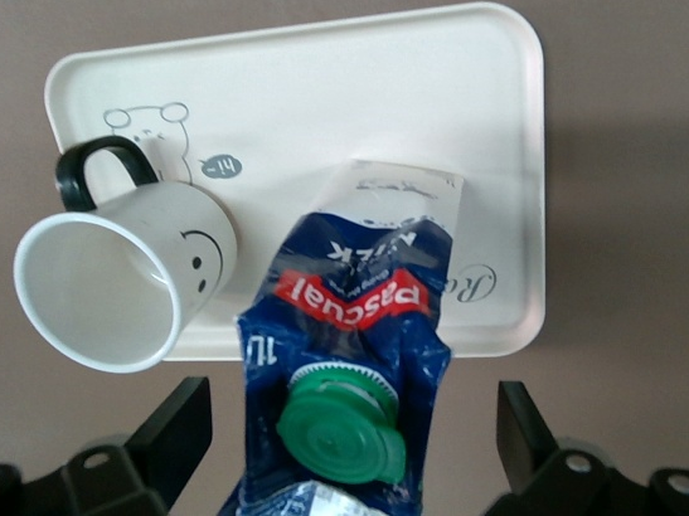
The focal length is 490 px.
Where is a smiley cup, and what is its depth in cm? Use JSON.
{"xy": [124, 277], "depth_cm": 32.6}
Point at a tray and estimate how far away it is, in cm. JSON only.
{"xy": [363, 76], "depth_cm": 28.6}
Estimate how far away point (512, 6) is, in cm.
26.7
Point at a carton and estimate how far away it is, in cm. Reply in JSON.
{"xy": [350, 315], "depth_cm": 14.9}
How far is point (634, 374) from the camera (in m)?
0.33
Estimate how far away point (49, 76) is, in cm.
30.4
